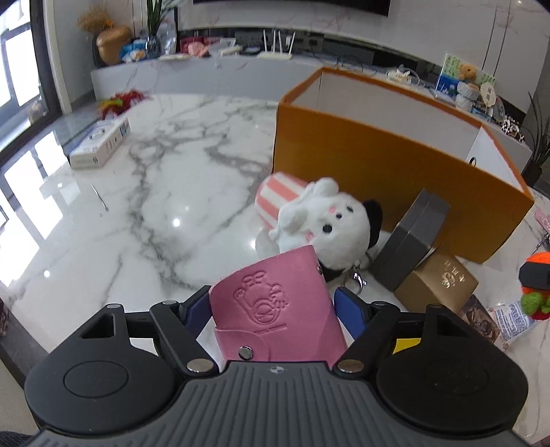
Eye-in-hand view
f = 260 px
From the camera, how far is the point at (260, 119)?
Around 44.8 centimeters.

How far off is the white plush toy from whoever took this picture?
Roughly 19.8 centimeters.

